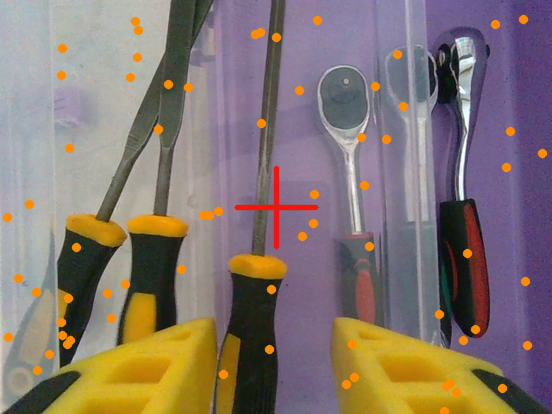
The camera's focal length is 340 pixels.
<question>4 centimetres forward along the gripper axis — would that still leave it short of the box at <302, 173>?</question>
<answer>yep</answer>
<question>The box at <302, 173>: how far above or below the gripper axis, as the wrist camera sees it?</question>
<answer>1 centimetre up</answer>
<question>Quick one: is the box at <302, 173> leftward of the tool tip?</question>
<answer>nope</answer>
